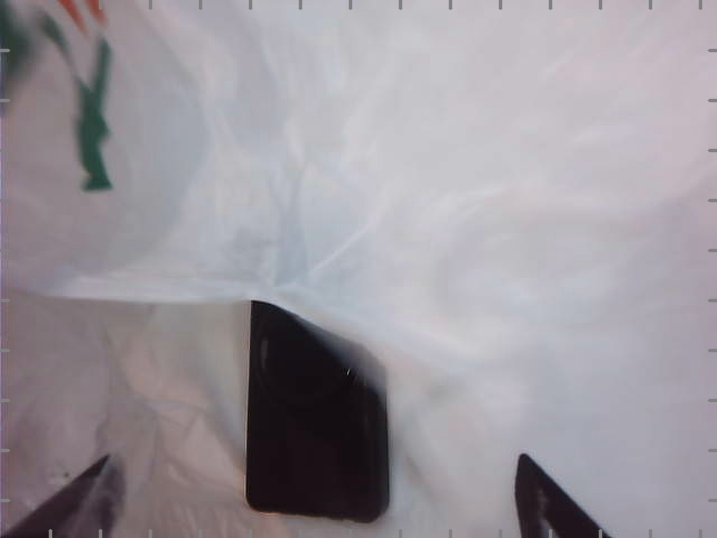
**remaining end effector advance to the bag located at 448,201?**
0.155 meters.

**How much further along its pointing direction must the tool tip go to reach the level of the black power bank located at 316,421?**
0.099 meters.

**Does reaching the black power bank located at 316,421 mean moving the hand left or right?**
Left.

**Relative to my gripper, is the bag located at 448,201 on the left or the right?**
Right.

